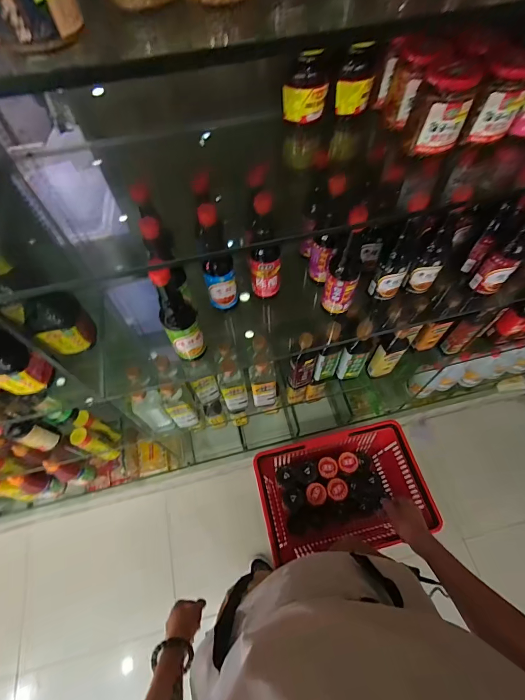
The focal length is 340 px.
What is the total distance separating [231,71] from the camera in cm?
69.2

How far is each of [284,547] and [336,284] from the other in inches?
35.97

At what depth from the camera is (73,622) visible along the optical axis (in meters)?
1.405

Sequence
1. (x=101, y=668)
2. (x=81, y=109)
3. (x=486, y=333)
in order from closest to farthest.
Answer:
(x=81, y=109)
(x=486, y=333)
(x=101, y=668)

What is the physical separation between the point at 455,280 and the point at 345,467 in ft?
2.117

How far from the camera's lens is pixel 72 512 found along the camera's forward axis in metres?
1.547

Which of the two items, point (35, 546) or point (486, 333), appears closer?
point (486, 333)

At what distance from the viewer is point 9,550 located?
5.611ft

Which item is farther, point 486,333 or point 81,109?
point 486,333

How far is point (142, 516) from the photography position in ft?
5.093

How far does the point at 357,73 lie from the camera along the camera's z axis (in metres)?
0.505

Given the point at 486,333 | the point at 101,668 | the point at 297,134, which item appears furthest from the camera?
the point at 101,668

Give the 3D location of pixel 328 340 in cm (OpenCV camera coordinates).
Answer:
(16.0, -2.4, 82.1)

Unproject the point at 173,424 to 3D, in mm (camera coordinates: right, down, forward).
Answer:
(-244, 205, 926)

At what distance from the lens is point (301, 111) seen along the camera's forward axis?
50.4 centimetres

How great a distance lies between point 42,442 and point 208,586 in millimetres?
1017

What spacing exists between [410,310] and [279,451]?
0.583 metres

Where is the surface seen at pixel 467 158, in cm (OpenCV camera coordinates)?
(36.2, -33.8, 59.6)

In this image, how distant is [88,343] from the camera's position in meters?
0.686

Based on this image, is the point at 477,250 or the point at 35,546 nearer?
the point at 477,250

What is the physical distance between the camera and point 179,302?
562 mm

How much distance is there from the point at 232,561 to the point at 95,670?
25.41 inches

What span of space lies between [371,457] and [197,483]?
83.3cm
